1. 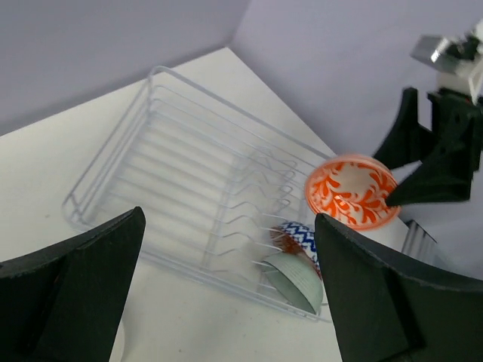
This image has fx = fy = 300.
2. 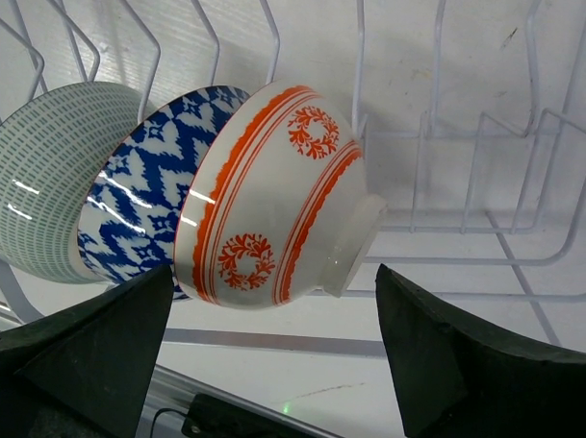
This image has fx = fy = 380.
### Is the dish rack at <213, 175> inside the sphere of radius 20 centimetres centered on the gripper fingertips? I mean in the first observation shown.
Nope

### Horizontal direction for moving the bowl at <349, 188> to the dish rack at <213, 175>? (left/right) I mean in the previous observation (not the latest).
left

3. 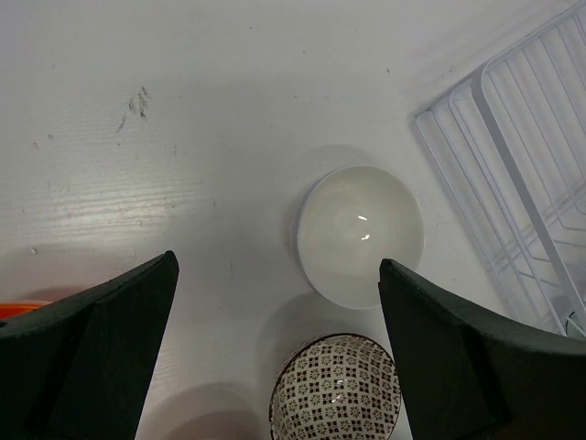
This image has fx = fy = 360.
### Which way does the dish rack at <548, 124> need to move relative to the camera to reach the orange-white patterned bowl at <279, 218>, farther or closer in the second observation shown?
closer

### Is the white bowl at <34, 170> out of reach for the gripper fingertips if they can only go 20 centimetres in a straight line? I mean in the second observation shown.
Nope

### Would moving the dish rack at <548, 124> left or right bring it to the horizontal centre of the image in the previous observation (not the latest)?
left

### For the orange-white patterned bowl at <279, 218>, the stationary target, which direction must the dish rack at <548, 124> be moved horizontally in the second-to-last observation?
left

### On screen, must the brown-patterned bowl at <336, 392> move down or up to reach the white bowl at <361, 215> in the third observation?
up

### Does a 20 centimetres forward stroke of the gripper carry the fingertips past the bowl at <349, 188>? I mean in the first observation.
Yep

